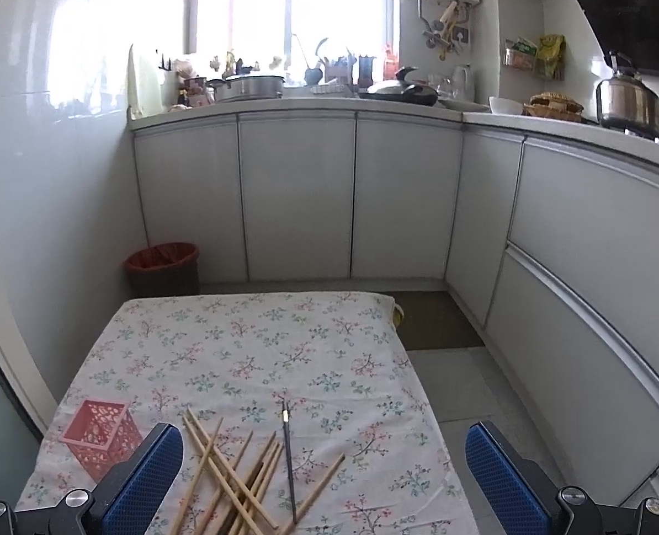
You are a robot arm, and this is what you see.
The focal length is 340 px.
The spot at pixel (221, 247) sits 125.6 cm from the camera.
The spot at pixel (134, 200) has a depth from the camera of 110.2 cm.
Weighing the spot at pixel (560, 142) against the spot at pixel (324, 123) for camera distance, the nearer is the spot at pixel (560, 142).
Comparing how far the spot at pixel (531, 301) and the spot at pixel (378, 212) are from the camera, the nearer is the spot at pixel (531, 301).
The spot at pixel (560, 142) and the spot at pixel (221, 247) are 116.0 cm apart.
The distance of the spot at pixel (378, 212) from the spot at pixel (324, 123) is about 38.4 cm.
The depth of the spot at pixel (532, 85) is 123.5 cm.
